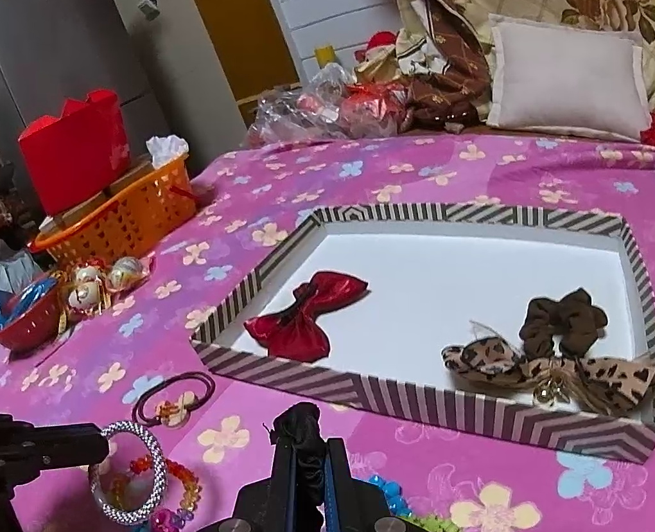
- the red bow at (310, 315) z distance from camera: 33.8 cm
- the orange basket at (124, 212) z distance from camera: 60.0 cm
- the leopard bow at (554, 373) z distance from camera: 20.1 cm
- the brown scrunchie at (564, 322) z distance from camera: 21.9 cm
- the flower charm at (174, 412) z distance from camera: 27.5 cm
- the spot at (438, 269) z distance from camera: 34.9 cm
